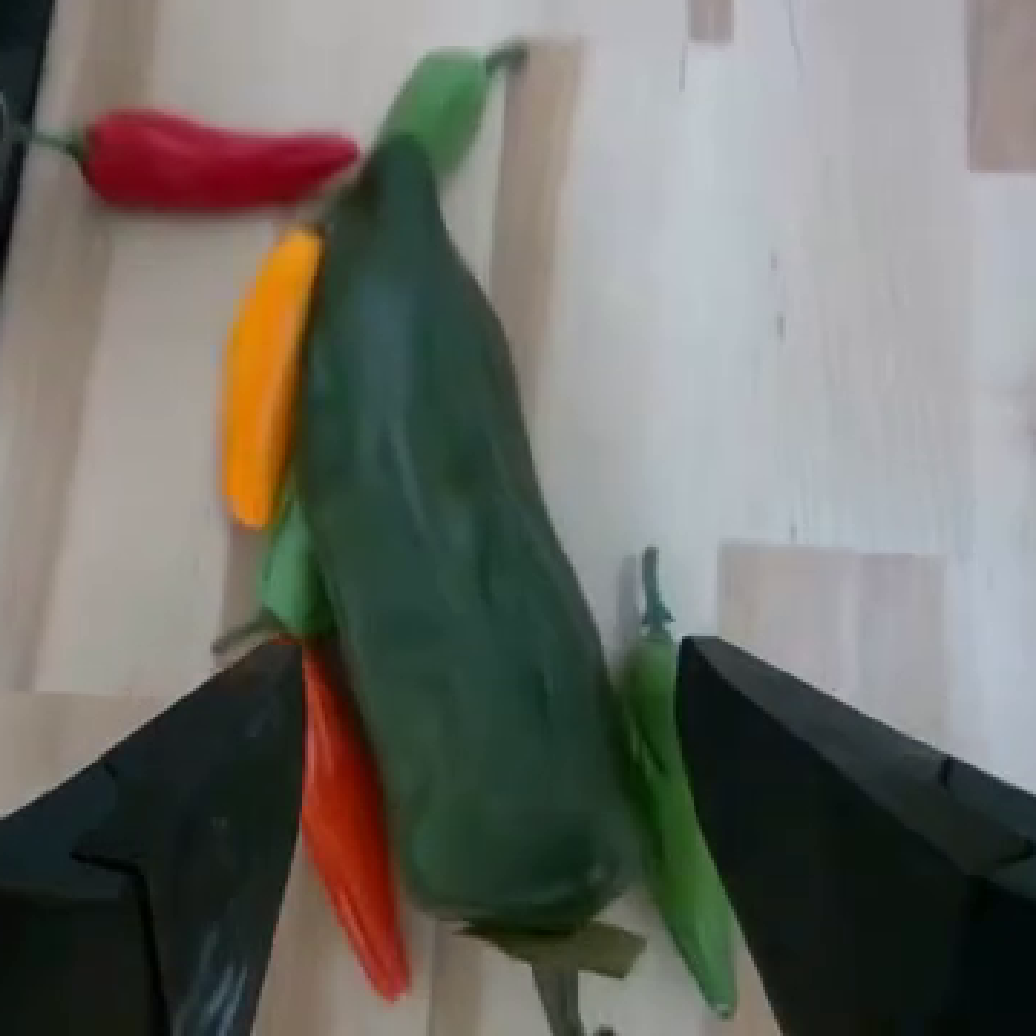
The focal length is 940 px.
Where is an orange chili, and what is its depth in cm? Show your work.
Position in the image: (346, 833)
Edges: (313, 644), (369, 979)
Size in pixels = sqrt((369 - 313)^2 + (979 - 644)^2) = 340 px
Physical size: about 5.4 cm
Depth = focal length * physical size / size in pixels = 940 * 5.4 / 340 = 14.9 cm
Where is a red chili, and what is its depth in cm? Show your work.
Position in the image: (168, 162)
Edges: (192, 208), (196, 124)
Size in pixels = sqrt((196 - 192)^2 + (208 - 124)^2) = 84 px
Physical size: about 1.5 cm
Depth = focal length * physical size / size in pixels = 940 * 1.5 / 84 = 16.8 cm
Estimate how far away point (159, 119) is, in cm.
17.9
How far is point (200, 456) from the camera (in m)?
0.17
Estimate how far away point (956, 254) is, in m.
0.17
